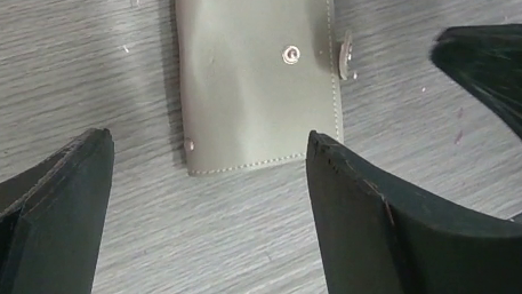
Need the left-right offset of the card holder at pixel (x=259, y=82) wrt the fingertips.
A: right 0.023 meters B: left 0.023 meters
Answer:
A
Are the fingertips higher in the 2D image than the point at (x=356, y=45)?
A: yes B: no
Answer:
B
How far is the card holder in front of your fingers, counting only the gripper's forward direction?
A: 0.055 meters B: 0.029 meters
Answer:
A
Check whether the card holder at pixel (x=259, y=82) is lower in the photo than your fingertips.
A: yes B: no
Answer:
B
